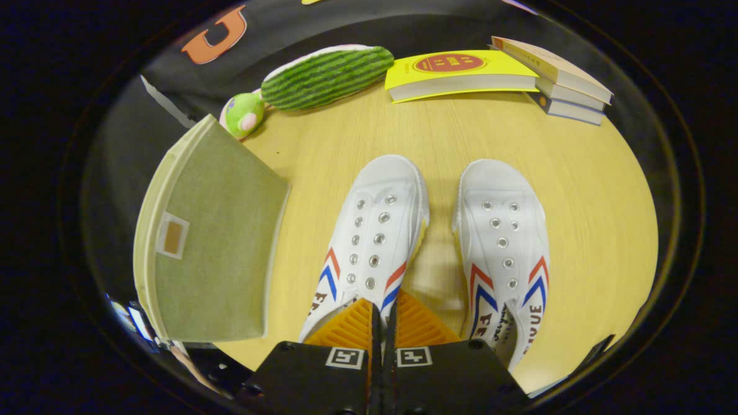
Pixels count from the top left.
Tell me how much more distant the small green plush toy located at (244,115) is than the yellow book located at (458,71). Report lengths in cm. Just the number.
13.0
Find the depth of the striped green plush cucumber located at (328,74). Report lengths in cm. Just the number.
28.6
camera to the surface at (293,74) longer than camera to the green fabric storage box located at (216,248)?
yes
